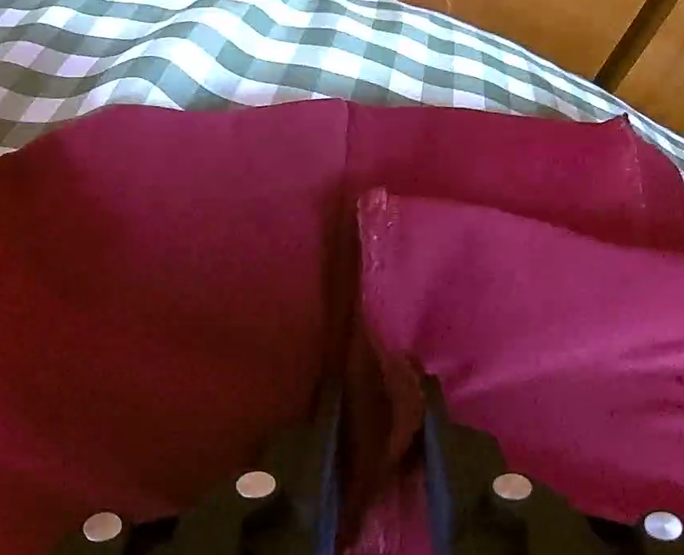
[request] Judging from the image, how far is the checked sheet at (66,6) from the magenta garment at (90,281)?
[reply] 16.4 centimetres
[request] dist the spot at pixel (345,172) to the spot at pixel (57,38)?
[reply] 14.8 centimetres
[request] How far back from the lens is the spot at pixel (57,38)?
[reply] 17.4 centimetres
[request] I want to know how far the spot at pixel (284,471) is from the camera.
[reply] 8.3 centimetres
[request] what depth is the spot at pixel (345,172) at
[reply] 14.9 centimetres
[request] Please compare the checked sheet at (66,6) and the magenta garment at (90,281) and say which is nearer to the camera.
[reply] the magenta garment
